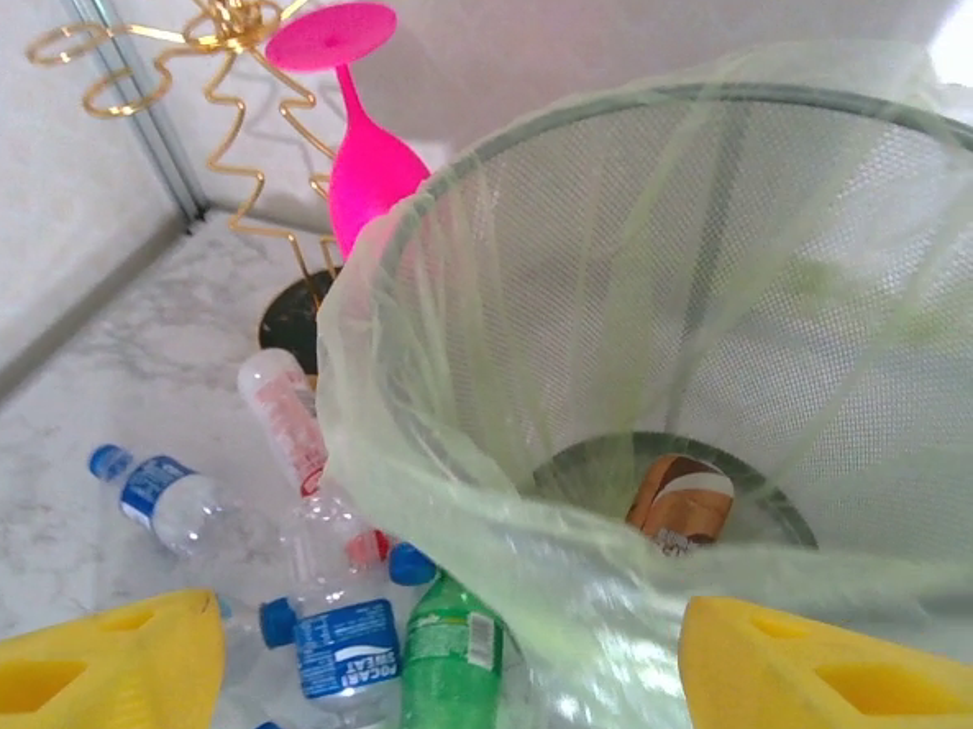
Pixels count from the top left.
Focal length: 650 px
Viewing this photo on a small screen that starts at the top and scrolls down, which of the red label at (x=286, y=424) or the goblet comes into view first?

the goblet

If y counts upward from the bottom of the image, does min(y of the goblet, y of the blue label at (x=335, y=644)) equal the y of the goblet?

no

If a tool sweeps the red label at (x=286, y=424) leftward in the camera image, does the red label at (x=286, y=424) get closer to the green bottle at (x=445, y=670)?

no

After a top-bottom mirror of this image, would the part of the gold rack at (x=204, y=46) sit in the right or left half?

left

